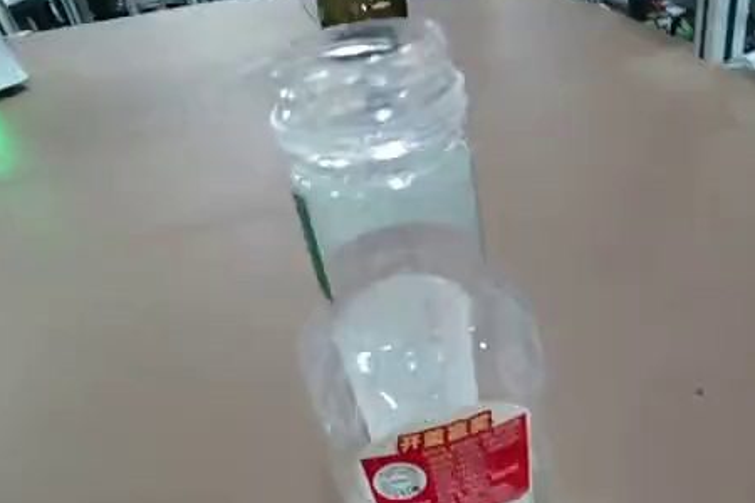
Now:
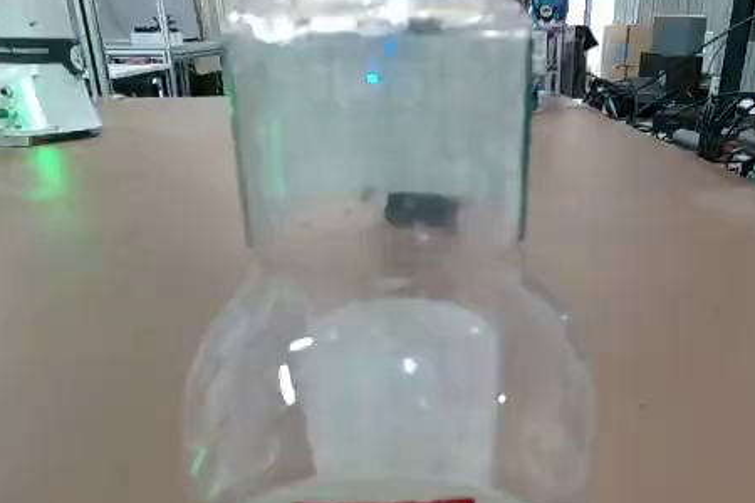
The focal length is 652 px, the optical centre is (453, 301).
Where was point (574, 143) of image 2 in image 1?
[504, 14]
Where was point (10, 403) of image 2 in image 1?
[81, 374]
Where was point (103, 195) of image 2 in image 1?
[65, 158]
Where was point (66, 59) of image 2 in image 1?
out of view
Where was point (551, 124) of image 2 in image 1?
out of view
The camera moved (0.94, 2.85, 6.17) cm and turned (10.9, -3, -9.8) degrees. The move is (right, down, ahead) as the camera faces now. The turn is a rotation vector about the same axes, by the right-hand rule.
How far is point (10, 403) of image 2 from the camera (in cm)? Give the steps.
Match in image 1: (81, 374)
Lens distortion: small
Corrected for the turn = (81, 374) rotated by (-10.9, 3, 9.8) degrees = (97, 436)
Shift in x = 97 − 10 = 87 px
Pixels from centre = 97 − 453 = -356 px
Depth = (focal length × move right − pixels from centre × move ahead) / shift = (652 × 0.94 − (-356) × 6.17) / 87 = (612.88 − (-2196.52)) / 87 = 2809.4 / 87 = 32.3 cm
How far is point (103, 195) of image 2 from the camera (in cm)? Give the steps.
Match in image 1: (65, 158)
Lens distortion: small
Corrected for the turn = (65, 158) rotated by (-10.9, 3, 9.8) degrees = (139, 229)
Shift in x = 139 − 103 = 36 px
Pixels from centre = 139 − 453 = -314 px
Depth = (focal length × move right − pixels from centre × move ahead) / shift = (652 × 0.94 − (-314) × 6.17) / 36 = (612.88 − (-1937.38)) / 36 = 2550.26 / 36 = 70.8 cm
